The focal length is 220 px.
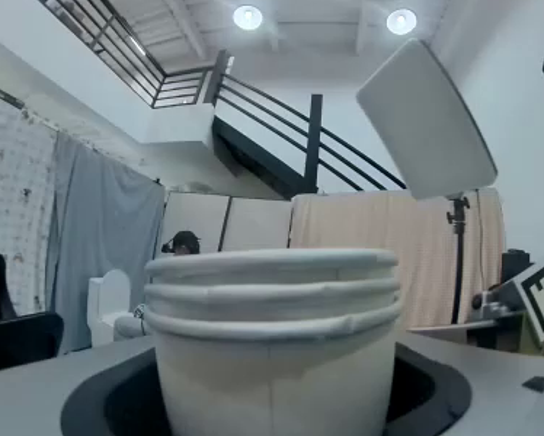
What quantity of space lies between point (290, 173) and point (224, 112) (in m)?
1.288

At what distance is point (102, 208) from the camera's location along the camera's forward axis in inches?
66.01

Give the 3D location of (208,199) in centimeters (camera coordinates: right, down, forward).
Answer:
(-73.1, -21.0, 248.9)

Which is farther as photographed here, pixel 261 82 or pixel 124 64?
pixel 261 82

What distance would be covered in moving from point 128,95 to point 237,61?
2.631 m

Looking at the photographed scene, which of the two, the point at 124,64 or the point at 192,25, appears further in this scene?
the point at 192,25

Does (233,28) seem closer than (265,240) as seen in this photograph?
No

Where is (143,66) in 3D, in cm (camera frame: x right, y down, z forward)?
(-194.8, -228.2, 267.1)

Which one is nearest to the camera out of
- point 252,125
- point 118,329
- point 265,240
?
point 118,329

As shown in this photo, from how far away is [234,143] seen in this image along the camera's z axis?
2.741 meters

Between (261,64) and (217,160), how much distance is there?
8.069 ft

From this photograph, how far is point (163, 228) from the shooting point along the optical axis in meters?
2.508

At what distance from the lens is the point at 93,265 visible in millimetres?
1610

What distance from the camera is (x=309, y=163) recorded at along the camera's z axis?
7.888 ft

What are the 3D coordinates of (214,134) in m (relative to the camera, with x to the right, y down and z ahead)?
(-0.786, -1.140, 2.851)

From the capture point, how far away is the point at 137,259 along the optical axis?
216.5cm

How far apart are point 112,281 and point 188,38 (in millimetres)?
4683

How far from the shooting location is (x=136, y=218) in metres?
2.089

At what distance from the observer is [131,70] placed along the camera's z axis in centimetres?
261.8

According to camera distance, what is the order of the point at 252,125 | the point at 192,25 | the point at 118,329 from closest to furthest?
the point at 118,329
the point at 252,125
the point at 192,25

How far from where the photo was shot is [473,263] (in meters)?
1.295

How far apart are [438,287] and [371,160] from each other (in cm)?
154.5

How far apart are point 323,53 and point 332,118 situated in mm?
1688
